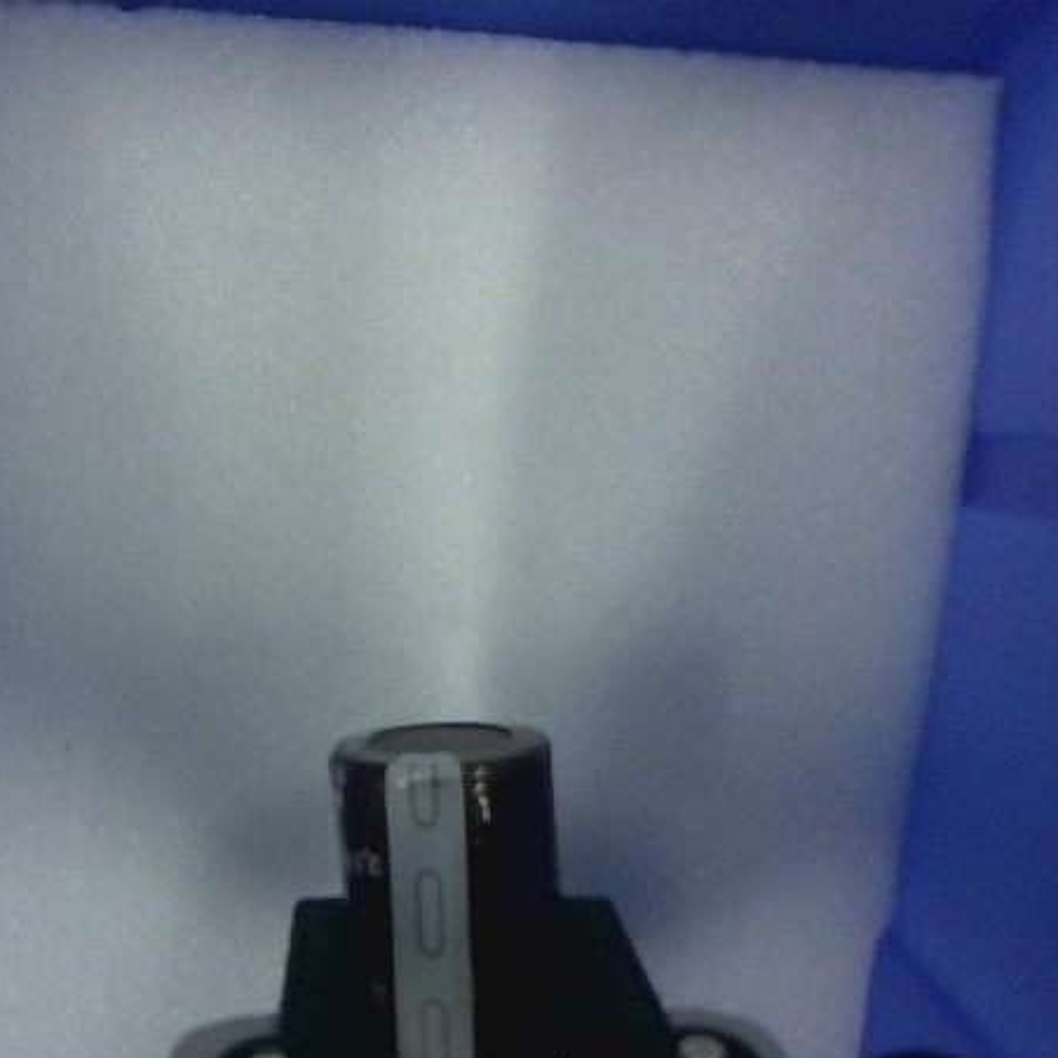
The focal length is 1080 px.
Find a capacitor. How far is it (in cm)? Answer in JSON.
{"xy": [442, 803], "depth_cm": 13.5}
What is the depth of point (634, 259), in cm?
18.8
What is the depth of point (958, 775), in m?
0.186
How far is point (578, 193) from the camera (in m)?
0.187
